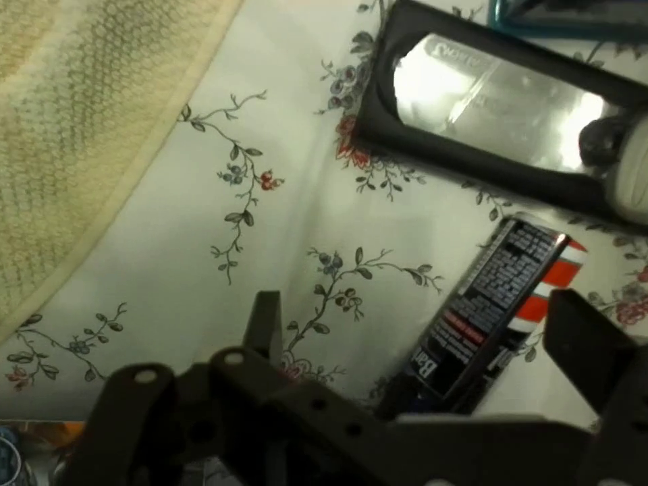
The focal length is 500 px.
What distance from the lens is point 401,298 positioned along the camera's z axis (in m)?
0.220

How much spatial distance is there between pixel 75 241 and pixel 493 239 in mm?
176

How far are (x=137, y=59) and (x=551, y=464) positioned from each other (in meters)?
0.178

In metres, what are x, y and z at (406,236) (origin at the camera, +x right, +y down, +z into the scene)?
(0.036, -0.003, 0.216)

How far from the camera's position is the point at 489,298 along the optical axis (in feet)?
0.694

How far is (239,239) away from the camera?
0.682 ft

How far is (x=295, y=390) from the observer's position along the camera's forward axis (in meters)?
0.095

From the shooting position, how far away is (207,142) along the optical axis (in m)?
0.200

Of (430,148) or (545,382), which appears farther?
(545,382)

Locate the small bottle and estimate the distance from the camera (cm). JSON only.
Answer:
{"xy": [486, 304], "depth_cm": 21.2}

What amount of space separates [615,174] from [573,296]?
3.25 inches

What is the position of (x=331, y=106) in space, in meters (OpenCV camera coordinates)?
(0.003, -0.056, 0.201)

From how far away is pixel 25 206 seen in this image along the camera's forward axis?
0.603 ft

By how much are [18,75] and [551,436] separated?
181mm

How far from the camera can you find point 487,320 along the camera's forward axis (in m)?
0.210

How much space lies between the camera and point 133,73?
183 mm
